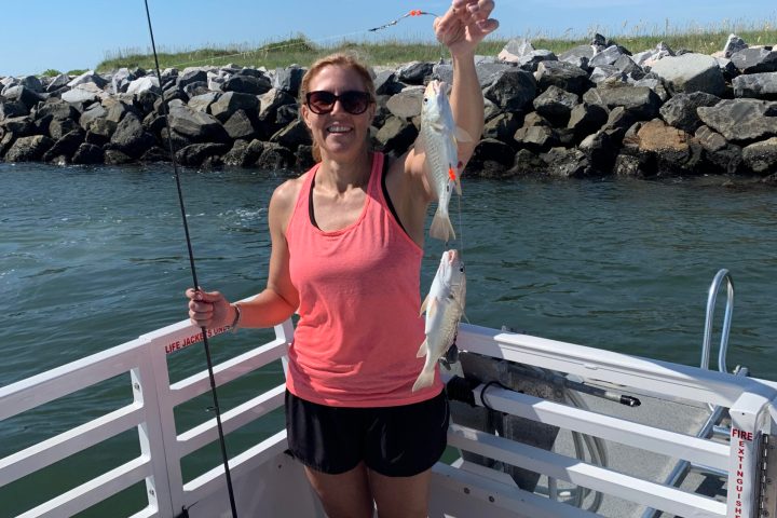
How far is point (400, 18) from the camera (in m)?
2.709
